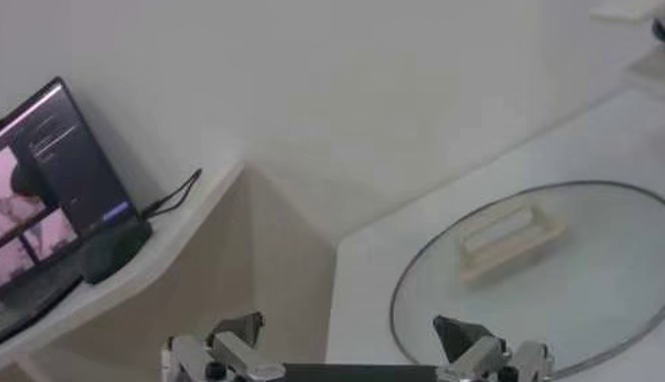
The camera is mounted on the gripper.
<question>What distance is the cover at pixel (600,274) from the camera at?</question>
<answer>14.6 inches</answer>
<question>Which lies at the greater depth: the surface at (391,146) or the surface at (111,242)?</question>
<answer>the surface at (391,146)</answer>
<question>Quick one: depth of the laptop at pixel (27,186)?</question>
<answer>28.8 inches</answer>
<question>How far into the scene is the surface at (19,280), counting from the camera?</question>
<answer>30.3 inches</answer>
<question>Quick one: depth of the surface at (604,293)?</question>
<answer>13.9 inches</answer>
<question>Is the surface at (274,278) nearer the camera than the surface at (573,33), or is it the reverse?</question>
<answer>the surface at (573,33)</answer>
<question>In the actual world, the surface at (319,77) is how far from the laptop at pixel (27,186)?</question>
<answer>20.3 inches</answer>
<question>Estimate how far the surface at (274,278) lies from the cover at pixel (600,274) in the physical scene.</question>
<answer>21.3 inches</answer>
